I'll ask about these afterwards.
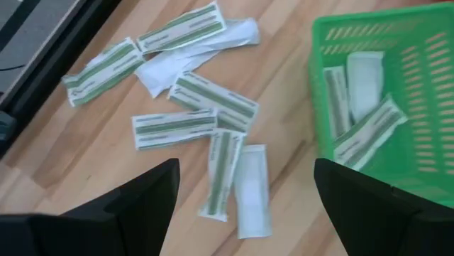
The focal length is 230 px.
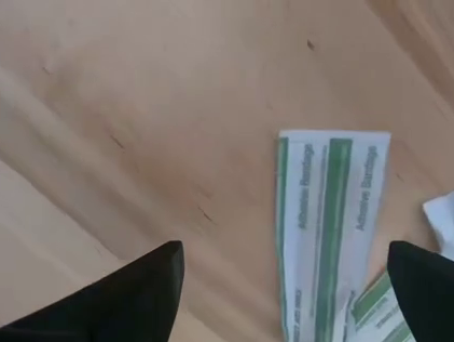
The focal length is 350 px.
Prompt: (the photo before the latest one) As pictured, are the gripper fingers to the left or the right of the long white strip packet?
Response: right

